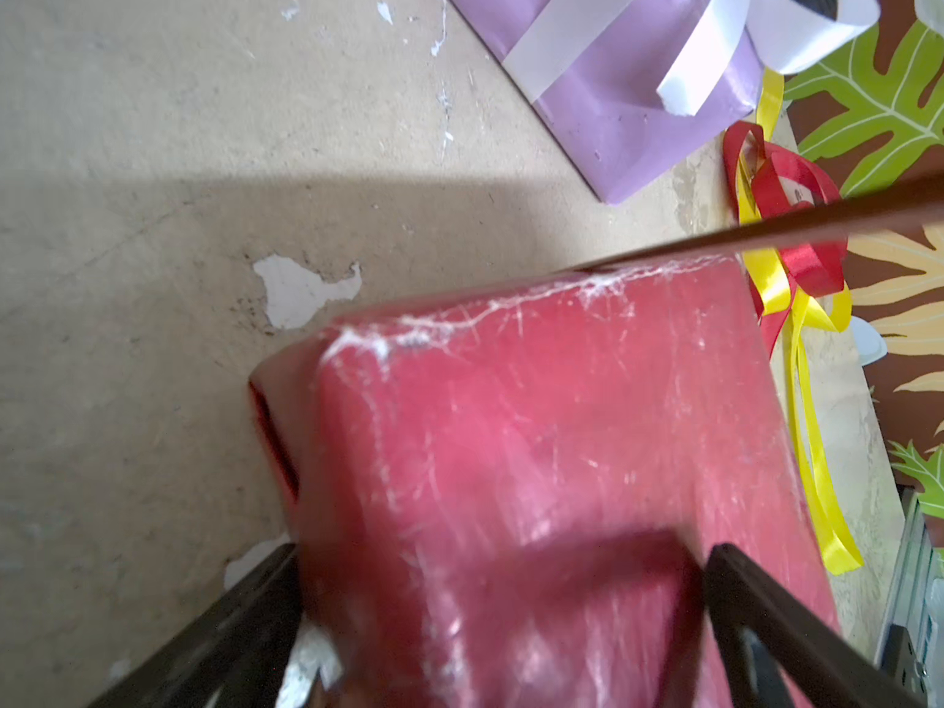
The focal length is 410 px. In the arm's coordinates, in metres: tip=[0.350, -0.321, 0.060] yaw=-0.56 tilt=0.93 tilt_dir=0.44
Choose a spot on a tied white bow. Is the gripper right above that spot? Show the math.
Tied white bow: at (794, 35)
Going straight down, the gripper lands at: (512, 569)
Offset right in the picture: about 0.091 m
Offset up in the picture: about 0.165 m
Picture right, in the arm's axes = (cos(yaw), sin(yaw)) = (cos(-0.56), sin(-0.56)) = (0.847, -0.531)
Picture up, in the arm's axes = (-sin(yaw), cos(yaw)) = (0.531, 0.847)
Move = offset right * picture right + offset up * picture up = 0.091 * (0.847, -0.531) + 0.165 * (0.531, 0.847) = (0.165, 0.091) m
Goal = tip + move = (0.350, -0.321) + (0.165, 0.091) = (0.515, -0.230) m
Distance to move = sqrt(0.165^2 + 0.091^2) = 0.188 m
Lined up (within 0.02 m)? 0.188 >= 0.02, so no
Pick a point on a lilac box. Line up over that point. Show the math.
Lilac box: at (602, 112)
Going straight down, the gripper lands at: (512, 569)
Offset right in the picture: about 0.057 m
Offset up in the picture: about 0.161 m
Picture right, in the arm's axes = (cos(yaw), sin(yaw)) = (cos(-0.56), sin(-0.56)) = (0.847, -0.531)
Picture up, in the arm's axes = (-sin(yaw), cos(yaw)) = (0.531, 0.847)
Move = offset right * picture right + offset up * picture up = 0.057 * (0.847, -0.531) + 0.161 * (0.531, 0.847) = (0.134, 0.106) m
Goal = tip + move = (0.350, -0.321) + (0.134, 0.106) = (0.484, -0.215) m
Distance to move = sqrt(0.134^2 + 0.106^2) = 0.171 m
Already lined up (within 0.02 m)? 0.171 >= 0.02, so no
